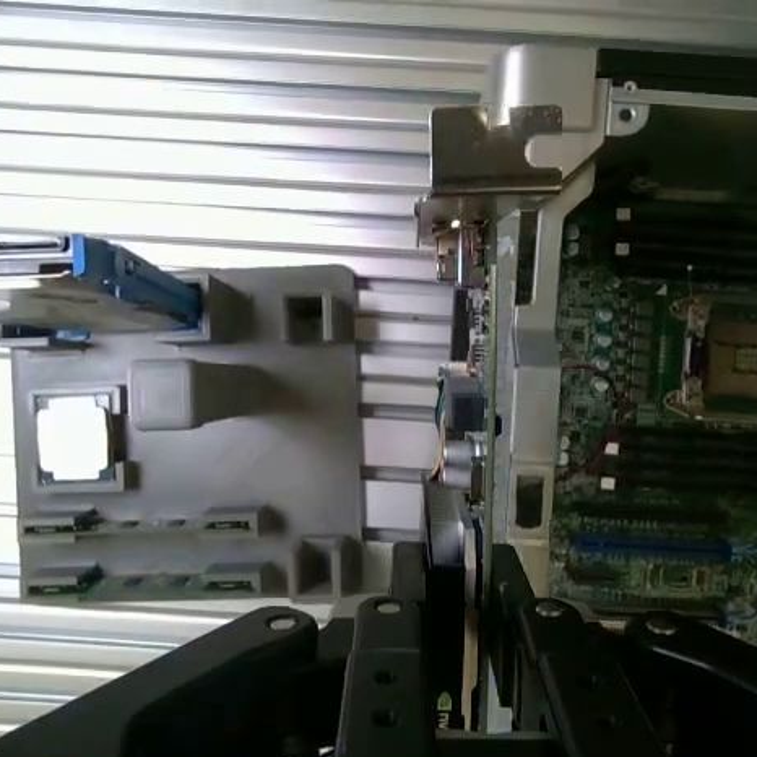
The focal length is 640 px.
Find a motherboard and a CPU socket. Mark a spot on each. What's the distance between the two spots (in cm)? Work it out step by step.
Motherboard: at (739, 486), depth ≈ 38.3 cm
CPU socket: at (748, 348), depth ≈ 38.1 cm
Gap across the image ≈ 8.3 cm
Depth gap = 38.3 − 38.1 = 0.2 cm
Straight-line distance = √(gap across the image² + depth gap²) = √(8.3² + 0.2²) = 8.3 cm
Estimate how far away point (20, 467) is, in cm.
40.0
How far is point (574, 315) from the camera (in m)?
0.384
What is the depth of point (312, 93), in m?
0.405
